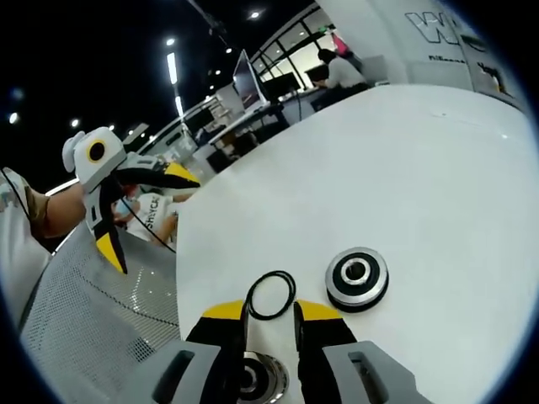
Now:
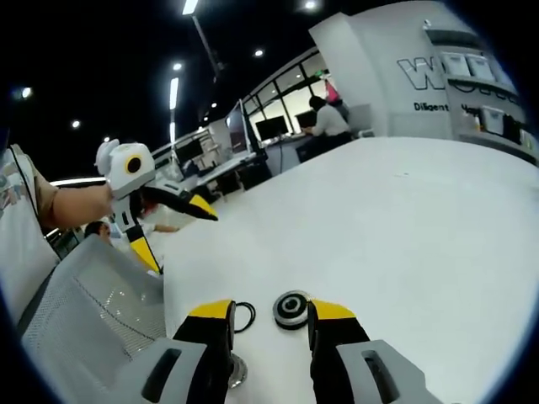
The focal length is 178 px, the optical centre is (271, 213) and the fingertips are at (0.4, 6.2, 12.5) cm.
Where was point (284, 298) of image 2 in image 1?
[340, 263]
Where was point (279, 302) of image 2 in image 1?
[334, 269]
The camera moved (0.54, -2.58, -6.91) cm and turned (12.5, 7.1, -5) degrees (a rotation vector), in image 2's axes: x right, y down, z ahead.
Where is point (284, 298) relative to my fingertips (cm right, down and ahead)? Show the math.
Match in image 1: (340, 263)
Lens distortion: too large to triangulate
Depth by eye ≈ 17.4 cm
Right of the camera ≈ 1.3 cm
Down from the camera ≈ 9.0 cm
Offset = (right, down, depth) - fingertips = (1.3, 9.0, 17.4) - (0.4, 6.2, 12.5) = (0.9, 2.8, 4.9) cm
Between the fingers? no
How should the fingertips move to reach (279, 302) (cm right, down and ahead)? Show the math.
Match in image 1: (334, 269)
Lens distortion: too large to triangulate
Depth by eye ≈ 17.1 cm
Right of the camera ≈ 0.8 cm
Down from the camera ≈ 9.4 cm
Offset = (right, down, depth) - fingertips = (0.8, 9.4, 17.1) - (0.4, 6.2, 12.5) = (0.4, 3.2, 4.6) cm
Between the fingers? no
